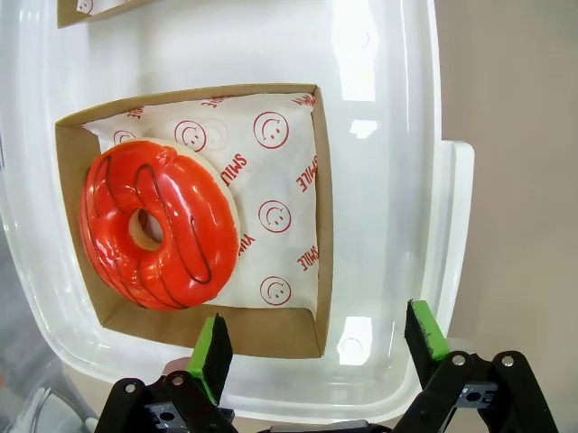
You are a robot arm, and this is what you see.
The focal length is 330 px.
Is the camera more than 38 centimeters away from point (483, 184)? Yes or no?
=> no
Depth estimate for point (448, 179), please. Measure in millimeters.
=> 147 millimeters.
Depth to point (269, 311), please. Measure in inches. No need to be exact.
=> Around 8 inches.
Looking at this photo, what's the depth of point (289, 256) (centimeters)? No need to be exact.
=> The camera is 18 centimeters from point (289, 256).
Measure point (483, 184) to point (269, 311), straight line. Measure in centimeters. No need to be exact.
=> It's about 14 centimeters.
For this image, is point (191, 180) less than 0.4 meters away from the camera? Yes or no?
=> yes
